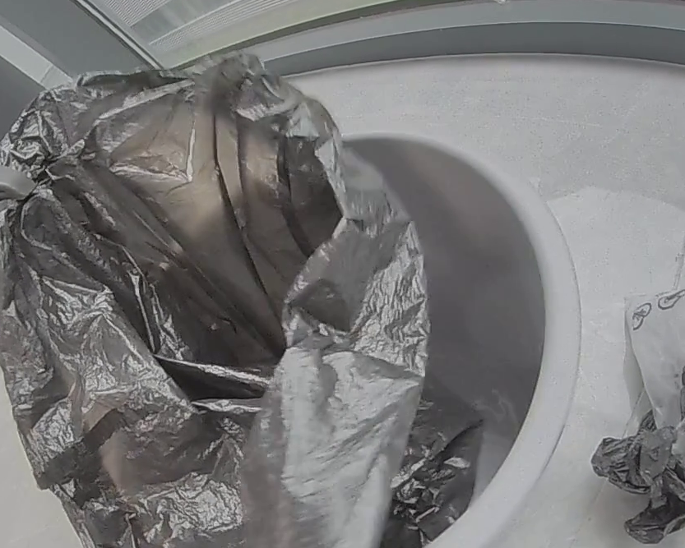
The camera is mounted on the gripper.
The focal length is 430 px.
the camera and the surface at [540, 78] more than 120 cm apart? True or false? False.
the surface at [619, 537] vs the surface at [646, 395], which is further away The surface at [646, 395].
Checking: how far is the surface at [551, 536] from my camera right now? Roughly 27.3 cm.
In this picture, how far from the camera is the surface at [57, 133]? Roughly 16.9 cm.
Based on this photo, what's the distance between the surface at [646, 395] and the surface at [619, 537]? Roughly 10.9 cm.
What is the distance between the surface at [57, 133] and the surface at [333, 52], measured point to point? Roughly 63.4 cm.
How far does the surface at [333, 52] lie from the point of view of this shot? Roughly 71.4 cm.
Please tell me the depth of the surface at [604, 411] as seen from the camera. Roughly 30.5 cm.
